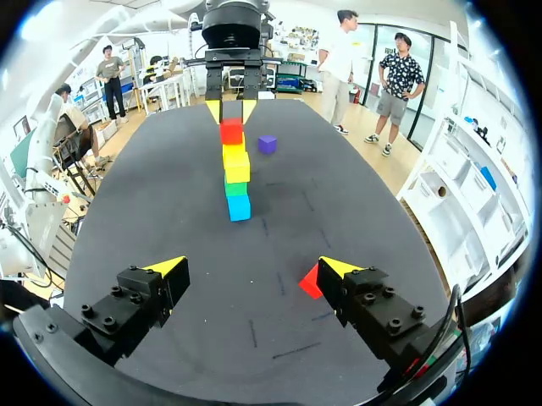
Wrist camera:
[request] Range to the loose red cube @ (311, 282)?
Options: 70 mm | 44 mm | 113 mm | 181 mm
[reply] 181 mm
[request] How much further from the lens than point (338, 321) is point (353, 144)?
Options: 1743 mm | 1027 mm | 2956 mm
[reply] 1743 mm
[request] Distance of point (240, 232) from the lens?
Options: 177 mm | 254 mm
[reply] 254 mm
